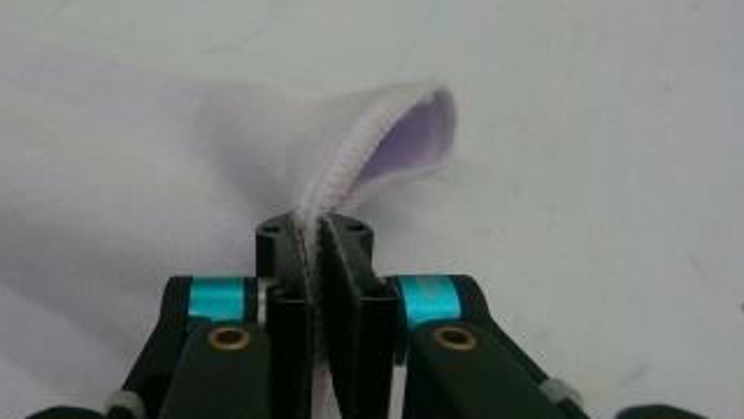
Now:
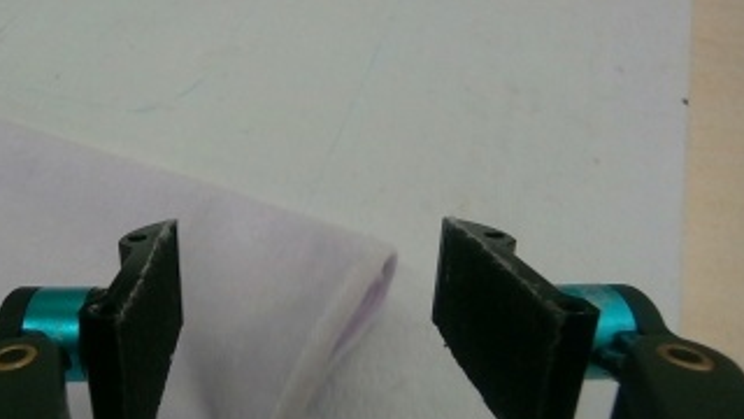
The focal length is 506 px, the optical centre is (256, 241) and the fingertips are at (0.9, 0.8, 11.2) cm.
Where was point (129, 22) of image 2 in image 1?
out of view
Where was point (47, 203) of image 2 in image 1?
[123, 116]
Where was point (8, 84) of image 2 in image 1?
[87, 31]
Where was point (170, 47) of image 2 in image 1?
[237, 0]
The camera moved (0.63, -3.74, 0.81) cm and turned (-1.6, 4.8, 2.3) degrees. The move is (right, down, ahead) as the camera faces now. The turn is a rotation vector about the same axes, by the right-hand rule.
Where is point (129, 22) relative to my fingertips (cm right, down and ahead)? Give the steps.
Match in image 1: out of view, so can't triangulate
Estimated depth ~ 26.8 cm
Right of the camera = (x - centre x) * depth / focal length = (129 - 256) * 26.8 / 506 = -6.7 cm
Down from the camera = (y - centre y) * depth / focal length = (22 - 241) * 26.8 / 506 = -11.6 cm
Offset = (right, down, depth) - fingertips = (-6.7, -11.6, 26.8) - (0.9, 0.8, 11.2) = (-7.6, -12.4, 15.6) cm
If I closed now, would that point be between the fingertips? no
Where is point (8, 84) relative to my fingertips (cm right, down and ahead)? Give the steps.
Match in image 1: (87, 31)
Lens distortion: small
Without the rotation = (87, 31) rotated by (1.6, -4.8, -2.3) degrees = (27, 15)
Parallax in y = 15 - 84 = -69 px
Pixels from centre = 15 - 241 = -226 px
Depth = (focal length * move down - pixels from centre * move ahead) / parallax = (506 * (-3.74) - (-226) * 0.81) / (-69) = (-1892.44 - (-183.06)) / (-69) = -1709.38 / (-69) = 24.8 cm
Right of the camera = (x - centre x) * depth / focal length = (8 - 256) * 24.8 / 506 = -12.2 cm
Down from the camera = (y - centre y) * depth / focal length = (84 - 241) * 24.8 / 506 = -7.7 cm
Offset = (right, down, depth) - fingertips = (-12.2, -7.7, 24.8) - (0.9, 0.8, 11.2) = (-13.1, -8.5, 13.6) cm
If I closed now, would that point be between the fingertips? no
